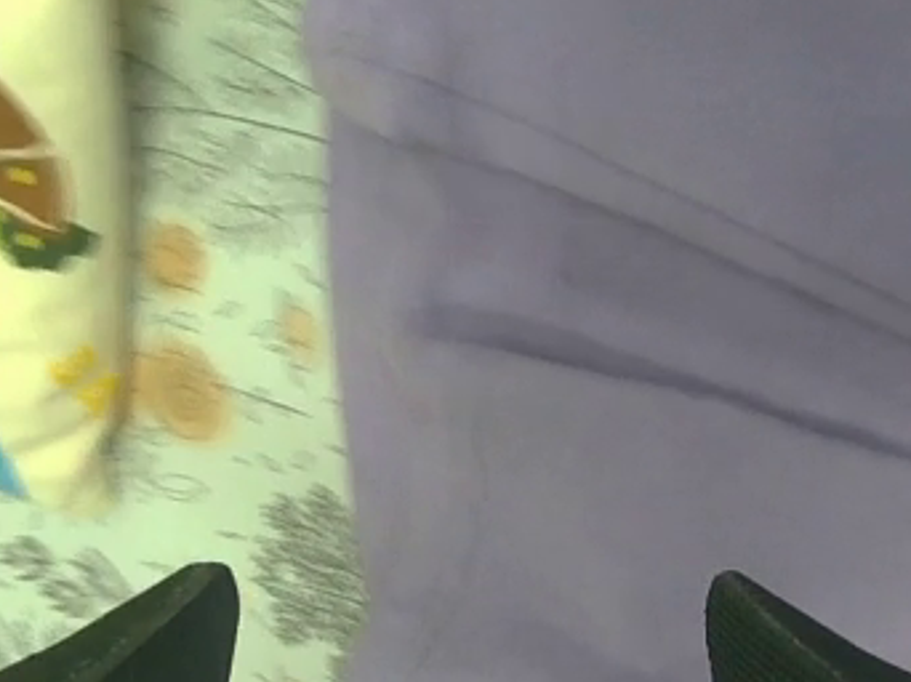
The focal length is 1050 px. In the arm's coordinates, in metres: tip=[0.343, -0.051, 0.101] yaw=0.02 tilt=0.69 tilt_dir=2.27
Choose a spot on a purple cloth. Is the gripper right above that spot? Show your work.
Purple cloth: pixel (840, 203)
Going straight down, the gripper lands at: (661, 422)
Gap right in the image ~ 0.032 m
Gap up in the image ~ 0.047 m
Image right, in the arm's axes = (cos(yaw), sin(yaw)) = (cos(0.02), sin(0.02)) = (1.000, 0.020)
Image up, in the arm's axes = (-sin(yaw), cos(yaw)) = (-0.020, 1.000)
Move = gap right * image right + gap up * image up = 0.032 * (1.000, 0.020) + 0.047 * (-0.020, 1.000) = (0.031, 0.048) m
New position = tip + move = (0.343, -0.051) + (0.031, 0.048) = (0.374, -0.003) m
Length of the move = sqrt(0.031**2 + 0.048**2) = 0.057 m
Lined up (within 0.02 m)? 0.057 >= 0.02, so no
